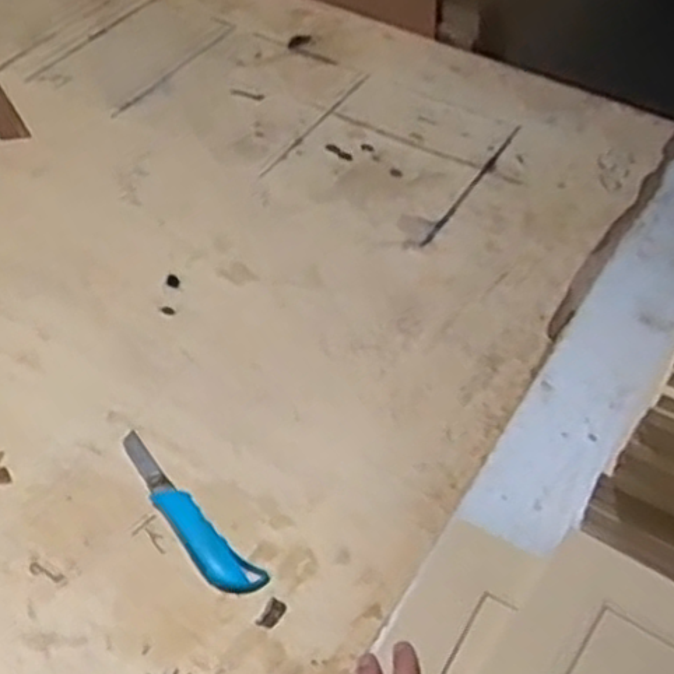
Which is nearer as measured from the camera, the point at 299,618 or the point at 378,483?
the point at 299,618

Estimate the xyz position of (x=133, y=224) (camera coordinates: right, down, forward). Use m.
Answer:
(-0.250, -0.137, 1.150)

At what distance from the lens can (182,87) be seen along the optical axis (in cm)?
130.2

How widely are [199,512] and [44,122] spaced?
66.1 cm

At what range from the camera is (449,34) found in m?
1.47

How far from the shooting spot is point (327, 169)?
1.24 m

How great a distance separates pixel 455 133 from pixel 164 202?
416 mm

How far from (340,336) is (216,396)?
0.513ft

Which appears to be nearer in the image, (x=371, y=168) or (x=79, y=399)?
(x=79, y=399)

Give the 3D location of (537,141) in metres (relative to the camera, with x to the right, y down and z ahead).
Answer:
(0.270, -0.262, 1.312)

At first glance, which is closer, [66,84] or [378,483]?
[378,483]

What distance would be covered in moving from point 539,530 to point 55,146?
0.78 meters

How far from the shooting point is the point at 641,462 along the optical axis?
2.366ft

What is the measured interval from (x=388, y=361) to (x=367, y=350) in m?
0.03

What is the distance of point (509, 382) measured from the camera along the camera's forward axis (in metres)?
0.99

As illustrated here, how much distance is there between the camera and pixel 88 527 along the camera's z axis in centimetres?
83.5

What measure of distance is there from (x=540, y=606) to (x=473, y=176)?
67.7 cm

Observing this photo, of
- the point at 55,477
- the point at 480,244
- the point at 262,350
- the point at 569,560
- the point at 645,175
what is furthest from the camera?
the point at 645,175

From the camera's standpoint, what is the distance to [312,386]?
0.98 meters

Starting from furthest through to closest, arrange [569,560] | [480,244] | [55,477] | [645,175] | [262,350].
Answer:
[645,175] > [480,244] > [262,350] > [55,477] > [569,560]

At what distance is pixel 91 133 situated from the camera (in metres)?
1.24

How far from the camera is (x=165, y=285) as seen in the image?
1063 millimetres

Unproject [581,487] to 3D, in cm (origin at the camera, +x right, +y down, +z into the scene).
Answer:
(22.6, 14.0, 87.6)
